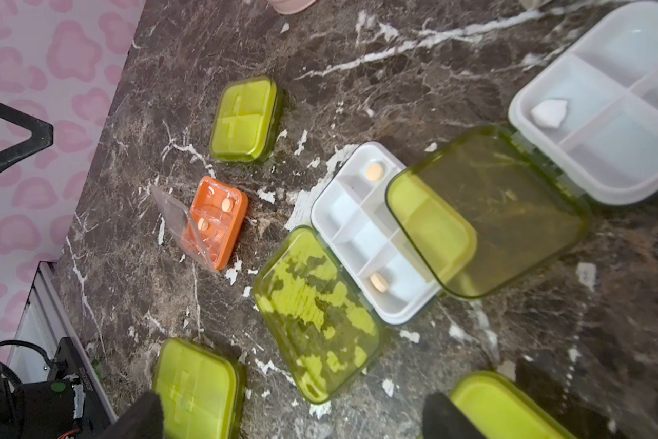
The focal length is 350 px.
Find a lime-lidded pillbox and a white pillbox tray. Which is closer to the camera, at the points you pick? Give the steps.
Lime-lidded pillbox: at (246, 124), depth ≈ 29.7 cm
White pillbox tray: at (355, 224), depth ≈ 21.2 cm
Depths: 21.2 < 29.7
Answer: white pillbox tray
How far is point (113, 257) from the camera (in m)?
0.457
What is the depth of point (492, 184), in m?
0.184
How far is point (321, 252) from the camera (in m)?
0.244
